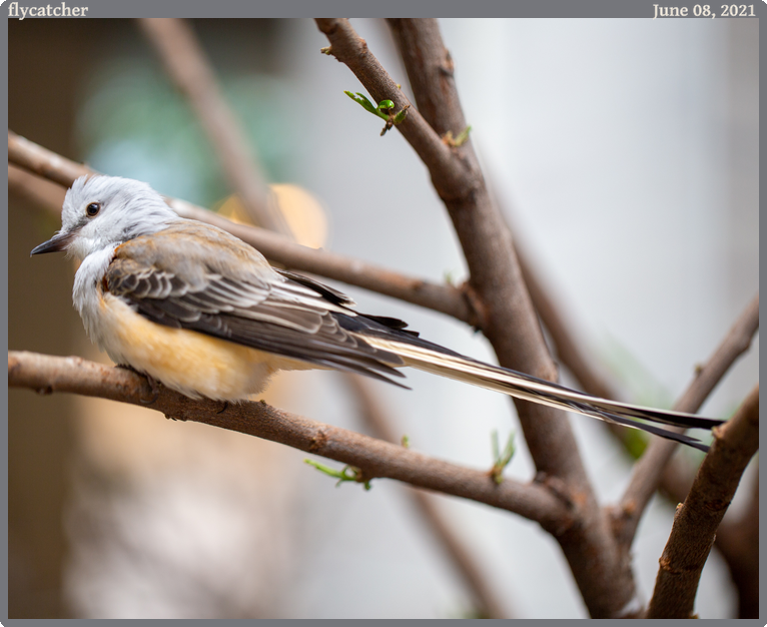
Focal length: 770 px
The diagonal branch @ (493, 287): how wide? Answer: 23mm
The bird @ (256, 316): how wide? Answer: 50mm
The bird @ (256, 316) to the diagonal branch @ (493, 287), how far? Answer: 123mm
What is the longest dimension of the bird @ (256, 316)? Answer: 243mm
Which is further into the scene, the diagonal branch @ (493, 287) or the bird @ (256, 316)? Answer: The diagonal branch
